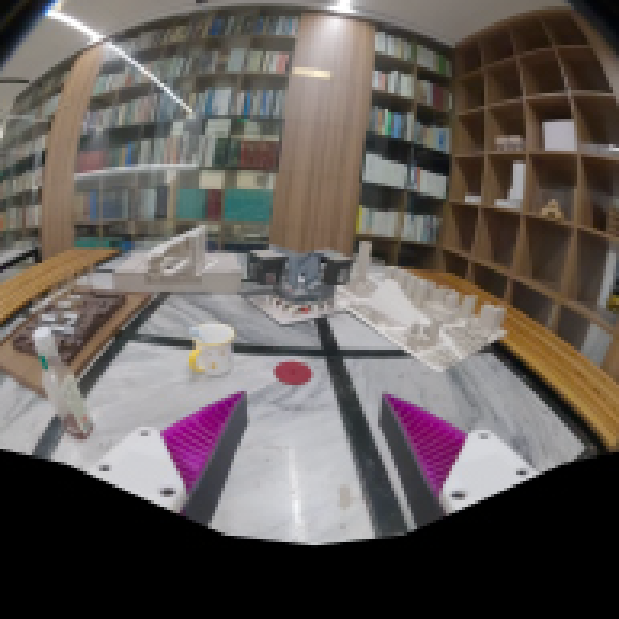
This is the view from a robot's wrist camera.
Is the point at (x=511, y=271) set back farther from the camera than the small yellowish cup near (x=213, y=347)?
Yes.
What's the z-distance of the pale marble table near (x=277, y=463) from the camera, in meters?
Approx. 0.405 meters.
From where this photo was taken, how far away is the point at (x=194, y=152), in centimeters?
Approx. 205.1 centimeters.
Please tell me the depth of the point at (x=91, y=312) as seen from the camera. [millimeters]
Approx. 636 millimeters.
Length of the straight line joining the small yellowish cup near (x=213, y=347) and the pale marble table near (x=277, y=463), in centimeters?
Approx. 27.4 centimeters.
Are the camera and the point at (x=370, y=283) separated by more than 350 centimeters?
No.
